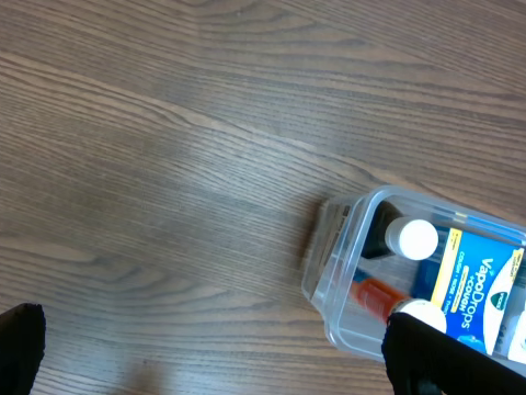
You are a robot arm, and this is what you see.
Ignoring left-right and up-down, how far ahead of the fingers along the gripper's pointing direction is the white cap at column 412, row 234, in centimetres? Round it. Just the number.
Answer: 15
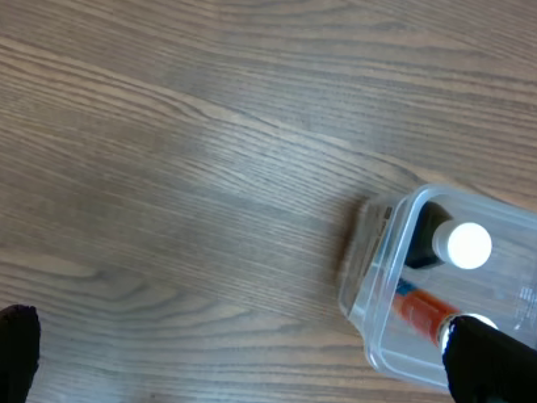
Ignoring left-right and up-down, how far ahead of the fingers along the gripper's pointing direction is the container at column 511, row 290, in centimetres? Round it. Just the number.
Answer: 24
